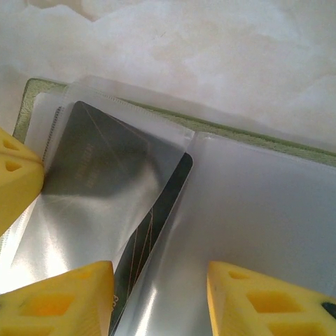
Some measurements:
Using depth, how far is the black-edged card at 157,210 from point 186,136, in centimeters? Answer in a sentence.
The vector from the black-edged card at 157,210 to point 186,136 has a length of 3.0 cm.
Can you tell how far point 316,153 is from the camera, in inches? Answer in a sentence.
In this image, the depth of point 316,153 is roughly 3.8 in.
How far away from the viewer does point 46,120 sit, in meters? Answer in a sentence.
The camera is separated from point 46,120 by 0.120 m.
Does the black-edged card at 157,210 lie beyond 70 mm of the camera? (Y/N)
Y
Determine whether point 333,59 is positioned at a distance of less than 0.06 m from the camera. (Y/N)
N
